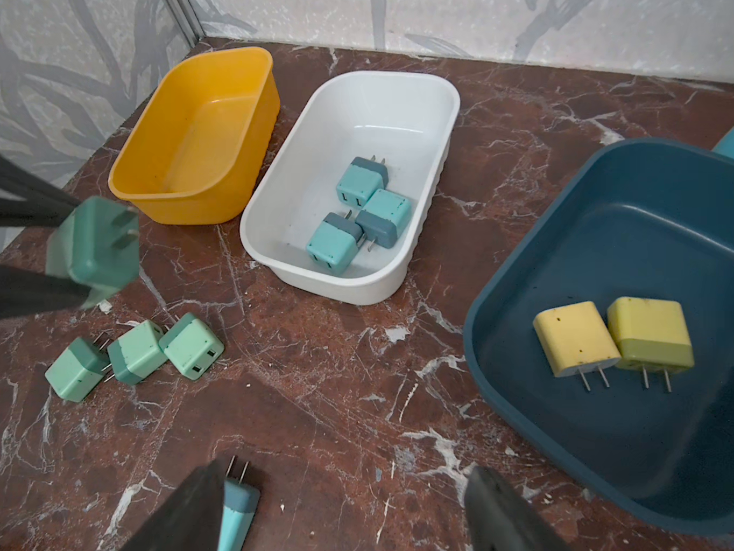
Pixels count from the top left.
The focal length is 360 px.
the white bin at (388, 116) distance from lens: 436 millimetres
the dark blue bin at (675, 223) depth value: 311 millimetres
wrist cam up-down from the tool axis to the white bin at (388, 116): Up by 52 millimetres
